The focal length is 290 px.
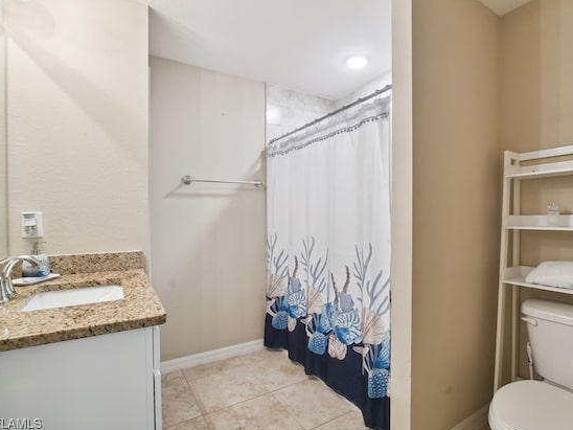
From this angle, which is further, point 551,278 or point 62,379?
point 551,278

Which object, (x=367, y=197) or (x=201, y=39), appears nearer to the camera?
(x=367, y=197)

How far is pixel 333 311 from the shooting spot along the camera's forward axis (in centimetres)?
187

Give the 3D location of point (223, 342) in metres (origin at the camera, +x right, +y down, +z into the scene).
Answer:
(-0.51, 1.04, 2.44)

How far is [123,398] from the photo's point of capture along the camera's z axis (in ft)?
3.13

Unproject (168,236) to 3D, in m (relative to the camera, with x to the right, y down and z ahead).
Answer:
(-0.87, 0.16, 2.25)

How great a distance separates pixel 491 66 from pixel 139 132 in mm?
2025

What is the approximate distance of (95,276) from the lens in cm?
147

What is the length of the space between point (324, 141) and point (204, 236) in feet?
3.92

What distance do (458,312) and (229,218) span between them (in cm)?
174

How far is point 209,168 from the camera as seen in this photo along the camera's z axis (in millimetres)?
2381

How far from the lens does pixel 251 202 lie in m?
2.55

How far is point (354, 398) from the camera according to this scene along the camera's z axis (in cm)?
173

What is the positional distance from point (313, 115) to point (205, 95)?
39.4 inches

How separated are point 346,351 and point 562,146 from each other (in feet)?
5.24

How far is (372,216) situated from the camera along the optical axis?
157cm

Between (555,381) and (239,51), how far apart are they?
8.51ft

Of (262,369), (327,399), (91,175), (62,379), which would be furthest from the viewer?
(262,369)

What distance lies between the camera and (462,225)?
1.46 m

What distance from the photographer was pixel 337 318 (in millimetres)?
1823

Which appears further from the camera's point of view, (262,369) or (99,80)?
(262,369)

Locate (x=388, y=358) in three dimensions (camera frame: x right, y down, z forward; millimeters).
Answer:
(541, 755, 1524)

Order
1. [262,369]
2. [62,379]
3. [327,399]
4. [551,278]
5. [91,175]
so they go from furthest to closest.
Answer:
[262,369]
[327,399]
[91,175]
[551,278]
[62,379]
